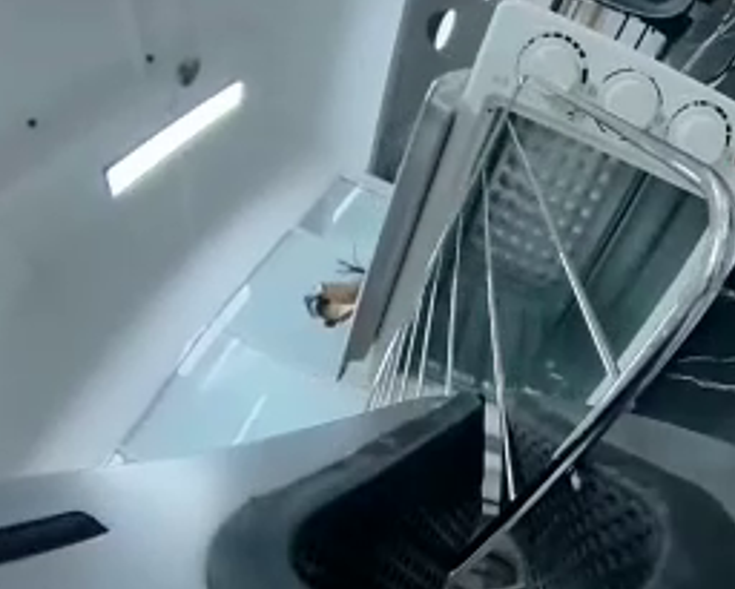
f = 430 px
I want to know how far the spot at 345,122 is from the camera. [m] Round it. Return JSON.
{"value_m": 4.2}

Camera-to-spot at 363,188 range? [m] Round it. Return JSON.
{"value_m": 4.4}

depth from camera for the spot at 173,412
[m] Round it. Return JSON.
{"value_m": 3.1}

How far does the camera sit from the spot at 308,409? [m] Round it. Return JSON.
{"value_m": 3.1}

